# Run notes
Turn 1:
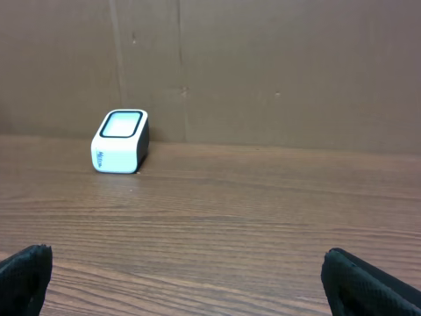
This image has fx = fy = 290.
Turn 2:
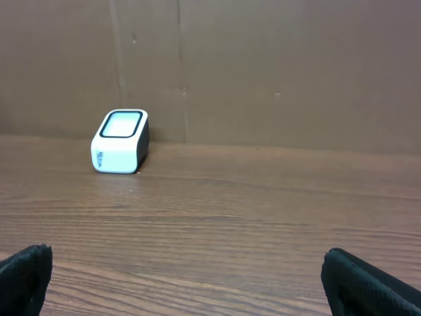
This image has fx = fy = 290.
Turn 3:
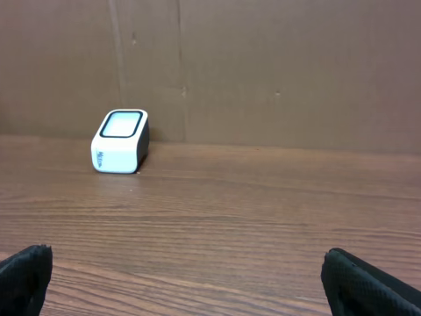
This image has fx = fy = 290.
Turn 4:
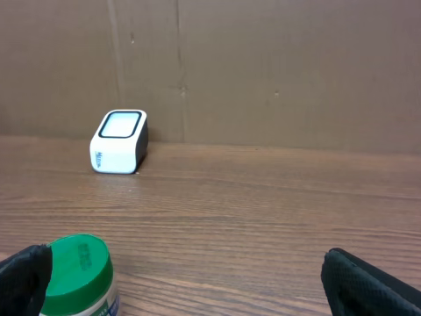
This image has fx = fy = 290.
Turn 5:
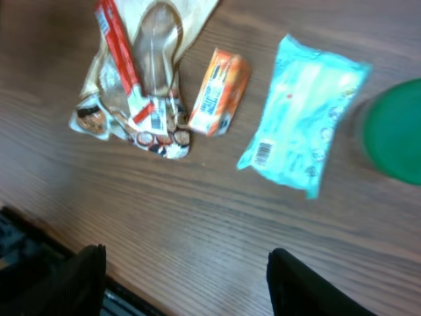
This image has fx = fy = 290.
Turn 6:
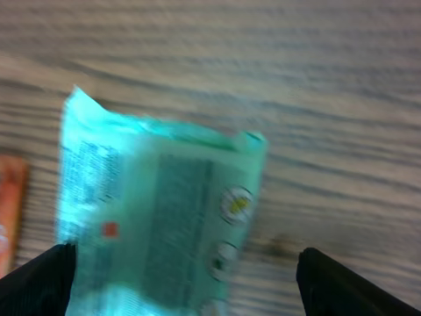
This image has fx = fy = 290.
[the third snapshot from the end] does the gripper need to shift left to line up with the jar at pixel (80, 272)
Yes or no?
yes
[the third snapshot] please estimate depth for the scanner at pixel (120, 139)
51.5cm
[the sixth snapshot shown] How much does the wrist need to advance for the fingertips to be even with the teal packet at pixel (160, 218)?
1.0cm
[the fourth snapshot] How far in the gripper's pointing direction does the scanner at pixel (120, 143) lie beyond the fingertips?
40.4cm
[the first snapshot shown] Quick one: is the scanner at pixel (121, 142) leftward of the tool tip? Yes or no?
yes
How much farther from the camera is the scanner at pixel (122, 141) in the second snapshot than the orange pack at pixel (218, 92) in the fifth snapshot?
26.3cm
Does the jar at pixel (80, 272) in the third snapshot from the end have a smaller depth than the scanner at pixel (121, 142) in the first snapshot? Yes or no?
yes
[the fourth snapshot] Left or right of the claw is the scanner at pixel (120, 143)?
left
